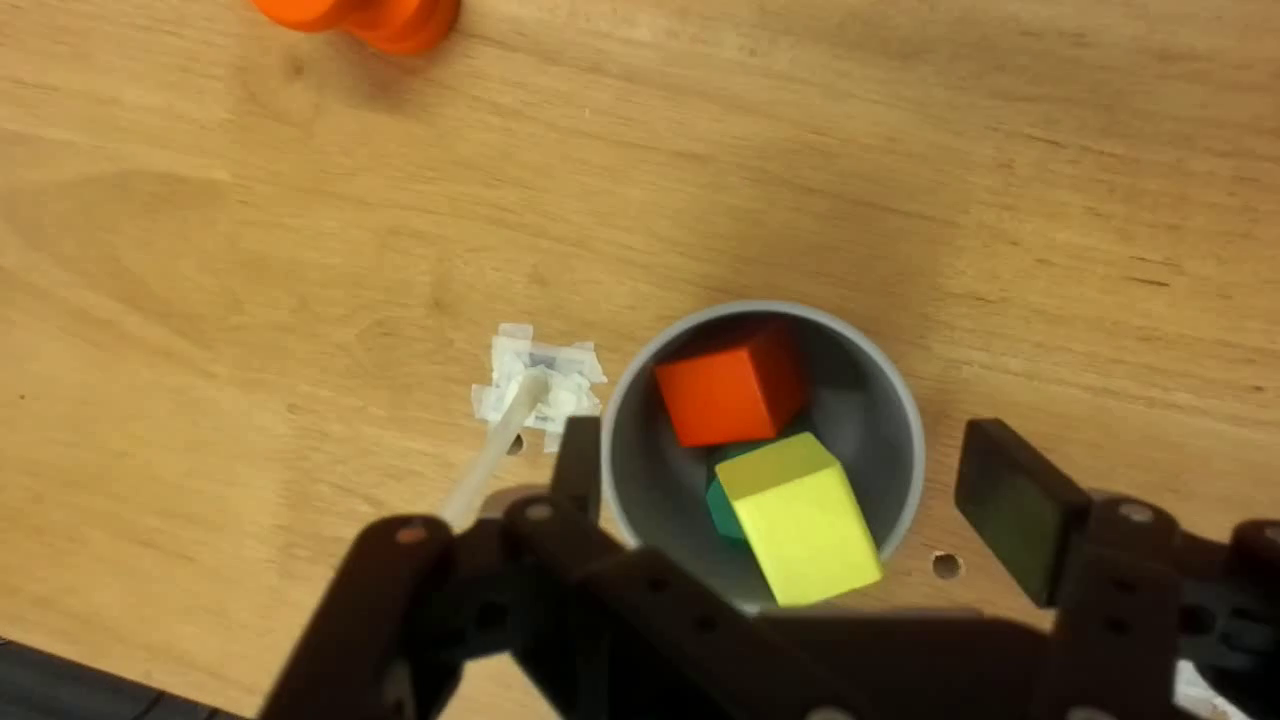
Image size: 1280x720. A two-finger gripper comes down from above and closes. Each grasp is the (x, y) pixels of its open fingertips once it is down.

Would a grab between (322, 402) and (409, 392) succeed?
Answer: No

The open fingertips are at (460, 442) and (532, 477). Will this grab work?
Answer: Yes

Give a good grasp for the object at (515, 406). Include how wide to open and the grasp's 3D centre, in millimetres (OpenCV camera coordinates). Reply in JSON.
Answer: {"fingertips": [[445, 449], [535, 436]], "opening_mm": 28, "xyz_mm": [-44, 23, 212]}

